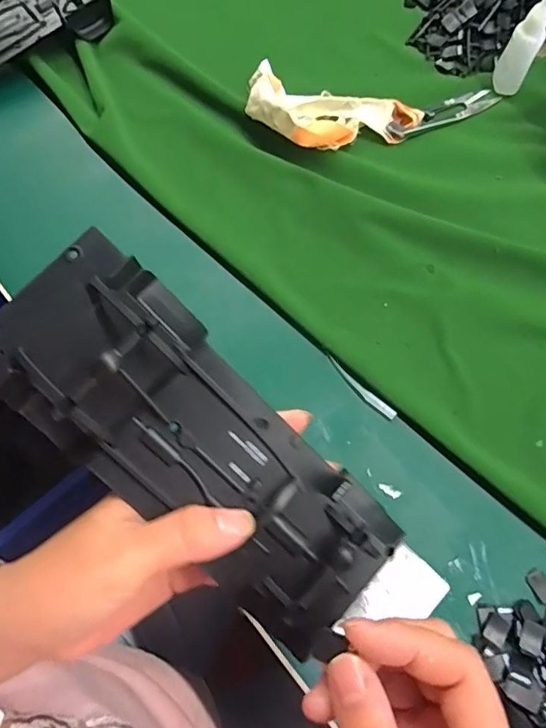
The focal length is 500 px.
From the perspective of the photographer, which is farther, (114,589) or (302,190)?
(302,190)

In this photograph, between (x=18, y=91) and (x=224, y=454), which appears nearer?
(x=224, y=454)

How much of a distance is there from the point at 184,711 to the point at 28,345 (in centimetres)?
30.2

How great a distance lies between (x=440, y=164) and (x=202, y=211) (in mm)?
189

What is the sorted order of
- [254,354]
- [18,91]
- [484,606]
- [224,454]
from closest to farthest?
[224,454]
[484,606]
[254,354]
[18,91]

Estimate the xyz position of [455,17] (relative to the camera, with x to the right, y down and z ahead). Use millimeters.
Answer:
(156, -297, 419)

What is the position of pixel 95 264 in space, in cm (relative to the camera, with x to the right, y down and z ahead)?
(-7.2, -4.0, 19.8)

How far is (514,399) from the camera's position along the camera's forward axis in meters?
0.324

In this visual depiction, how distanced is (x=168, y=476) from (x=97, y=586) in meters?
0.046

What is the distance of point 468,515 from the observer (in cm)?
30.4

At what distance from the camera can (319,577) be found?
217 mm

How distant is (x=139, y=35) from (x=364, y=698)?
19.21 inches

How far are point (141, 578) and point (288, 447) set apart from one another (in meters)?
0.077

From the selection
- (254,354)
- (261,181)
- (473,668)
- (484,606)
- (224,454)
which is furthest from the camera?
(261,181)

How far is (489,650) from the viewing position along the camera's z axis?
277mm

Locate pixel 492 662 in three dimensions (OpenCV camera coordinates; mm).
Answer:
(115, 157, 274)

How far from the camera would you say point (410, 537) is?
0.301 meters

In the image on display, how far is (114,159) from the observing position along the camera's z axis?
0.380m

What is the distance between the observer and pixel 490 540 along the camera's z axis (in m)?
0.298

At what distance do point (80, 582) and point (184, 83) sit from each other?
0.381 m

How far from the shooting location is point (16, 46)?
0.403 metres

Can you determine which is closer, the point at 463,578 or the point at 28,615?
the point at 28,615

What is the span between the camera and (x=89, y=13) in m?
0.415
